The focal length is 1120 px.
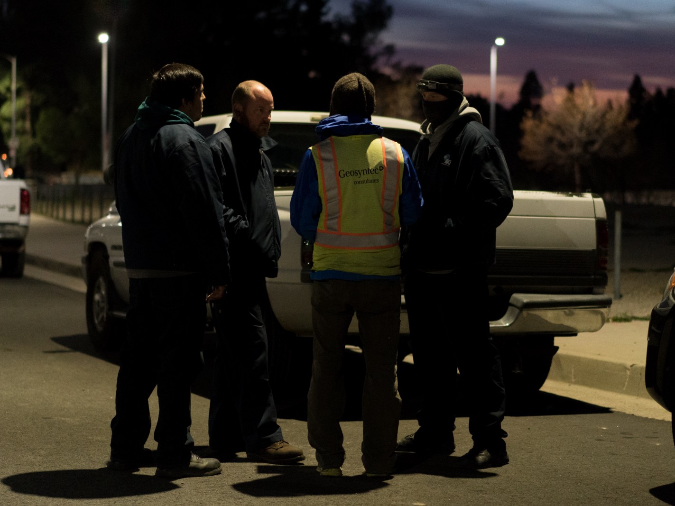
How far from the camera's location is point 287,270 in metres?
6.87

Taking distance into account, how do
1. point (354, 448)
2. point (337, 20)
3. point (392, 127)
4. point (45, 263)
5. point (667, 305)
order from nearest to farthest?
1. point (667, 305)
2. point (354, 448)
3. point (392, 127)
4. point (45, 263)
5. point (337, 20)

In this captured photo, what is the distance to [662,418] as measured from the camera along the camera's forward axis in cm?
715

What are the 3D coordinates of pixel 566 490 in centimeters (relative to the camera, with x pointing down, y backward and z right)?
(110, -522, 106)

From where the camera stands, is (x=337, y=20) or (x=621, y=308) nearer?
(x=621, y=308)

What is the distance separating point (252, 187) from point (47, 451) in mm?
1758

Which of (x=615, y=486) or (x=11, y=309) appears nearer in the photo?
(x=615, y=486)

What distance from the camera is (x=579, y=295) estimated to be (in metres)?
7.11

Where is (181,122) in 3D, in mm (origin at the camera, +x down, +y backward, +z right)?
(-614, -5301, -735)

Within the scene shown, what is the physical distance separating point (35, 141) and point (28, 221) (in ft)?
185

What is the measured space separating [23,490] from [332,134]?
2150mm

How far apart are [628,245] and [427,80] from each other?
17.9 metres

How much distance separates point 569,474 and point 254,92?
2481 mm

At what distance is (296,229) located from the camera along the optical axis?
534cm

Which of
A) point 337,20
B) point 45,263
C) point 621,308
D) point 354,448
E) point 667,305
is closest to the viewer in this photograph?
point 667,305

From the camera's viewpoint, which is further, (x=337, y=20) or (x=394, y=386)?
(x=337, y=20)

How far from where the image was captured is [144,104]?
5.34 m

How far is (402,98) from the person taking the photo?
214 ft

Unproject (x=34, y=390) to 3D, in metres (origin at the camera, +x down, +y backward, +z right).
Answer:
(0.94, -7.71, -2.07)

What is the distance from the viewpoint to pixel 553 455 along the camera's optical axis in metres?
5.95

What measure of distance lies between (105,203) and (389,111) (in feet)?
82.8

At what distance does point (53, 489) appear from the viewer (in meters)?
5.13

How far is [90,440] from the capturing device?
619 centimetres
